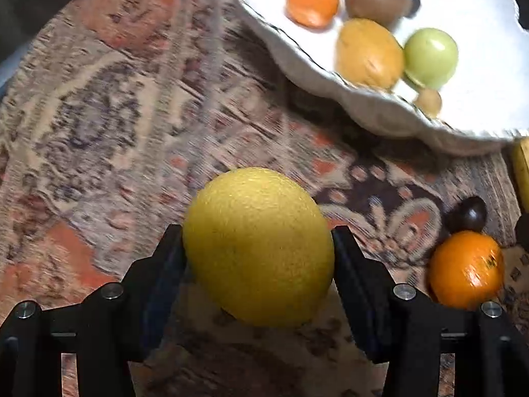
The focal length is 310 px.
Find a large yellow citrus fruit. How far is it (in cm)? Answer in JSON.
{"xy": [256, 238], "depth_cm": 9.4}
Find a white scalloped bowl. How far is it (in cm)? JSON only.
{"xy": [499, 94], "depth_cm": 20.6}
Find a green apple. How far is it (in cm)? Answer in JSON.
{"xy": [431, 51], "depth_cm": 19.2}
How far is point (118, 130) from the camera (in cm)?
19.4
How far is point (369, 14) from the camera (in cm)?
22.1
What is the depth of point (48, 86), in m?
0.212
